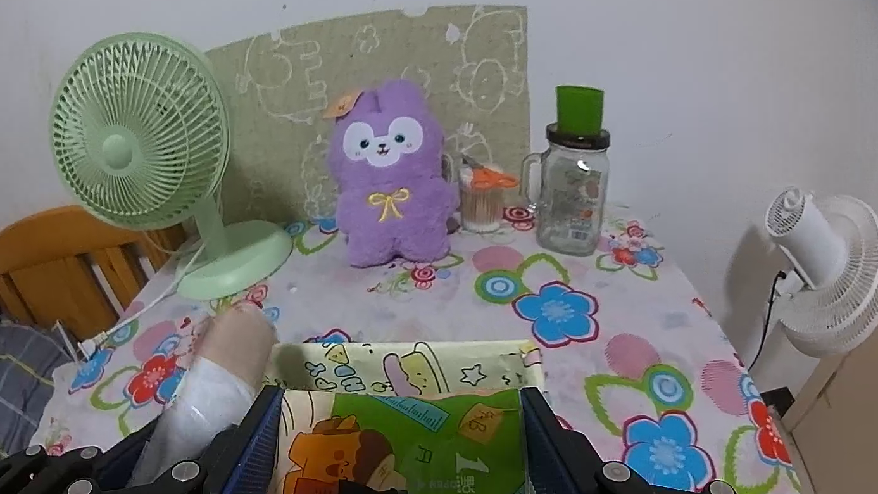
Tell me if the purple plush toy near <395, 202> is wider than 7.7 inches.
No.

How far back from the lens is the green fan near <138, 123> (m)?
0.272 metres.

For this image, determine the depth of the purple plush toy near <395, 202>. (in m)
0.410 metres.

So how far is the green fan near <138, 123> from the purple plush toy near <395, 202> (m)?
0.278 metres.

